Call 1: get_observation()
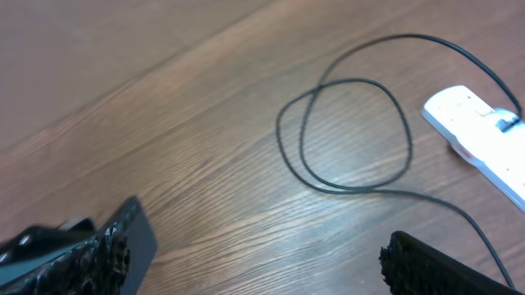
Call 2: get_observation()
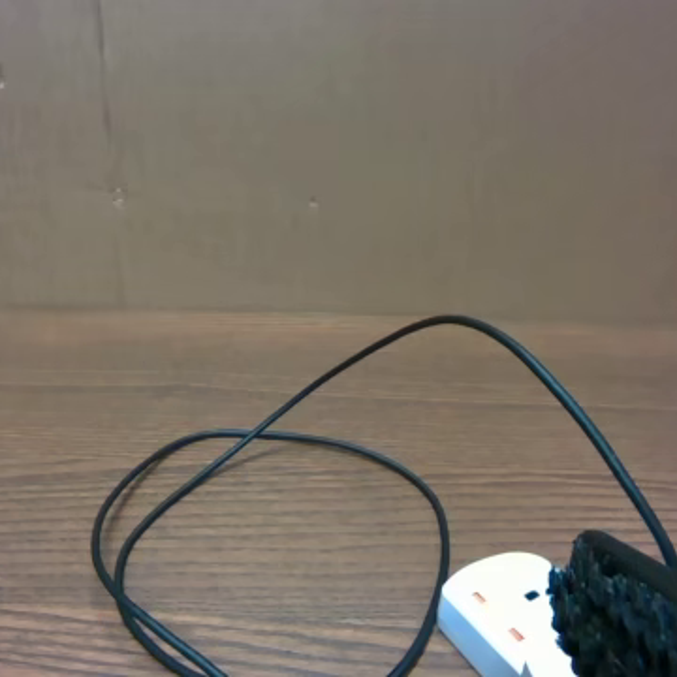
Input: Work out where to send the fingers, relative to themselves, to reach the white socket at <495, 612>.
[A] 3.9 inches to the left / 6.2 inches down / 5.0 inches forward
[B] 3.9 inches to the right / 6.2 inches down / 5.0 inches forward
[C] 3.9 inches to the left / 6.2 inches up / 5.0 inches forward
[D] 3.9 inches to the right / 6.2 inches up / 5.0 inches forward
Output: B
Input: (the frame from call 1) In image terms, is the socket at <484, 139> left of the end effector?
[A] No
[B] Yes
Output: A
